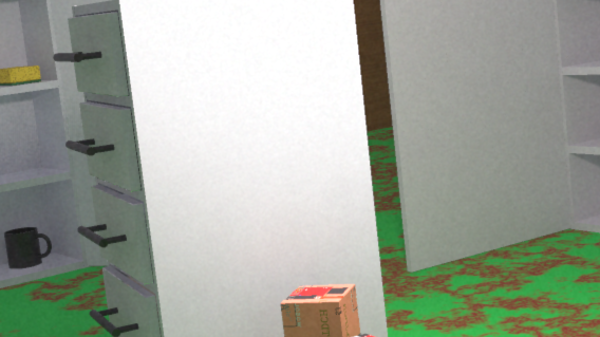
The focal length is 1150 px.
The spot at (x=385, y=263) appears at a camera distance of 236 centimetres.
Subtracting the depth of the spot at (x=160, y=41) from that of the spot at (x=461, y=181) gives 96 centimetres.
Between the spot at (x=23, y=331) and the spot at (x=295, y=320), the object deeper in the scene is the spot at (x=23, y=331).
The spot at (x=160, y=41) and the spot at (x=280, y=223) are 27 centimetres apart.
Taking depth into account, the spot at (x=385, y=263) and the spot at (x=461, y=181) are 23 centimetres apart.
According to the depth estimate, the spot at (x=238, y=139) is 139 centimetres from the camera.
